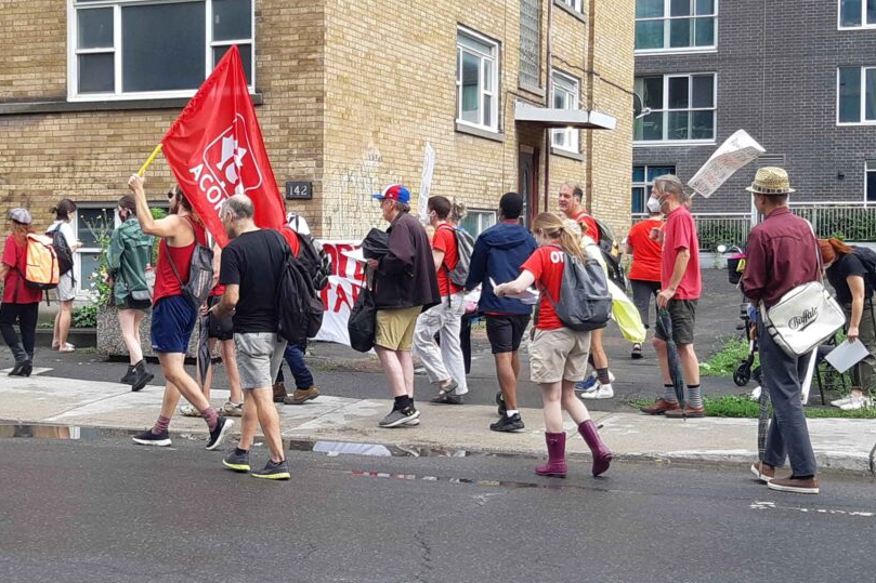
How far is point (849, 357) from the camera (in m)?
9.51
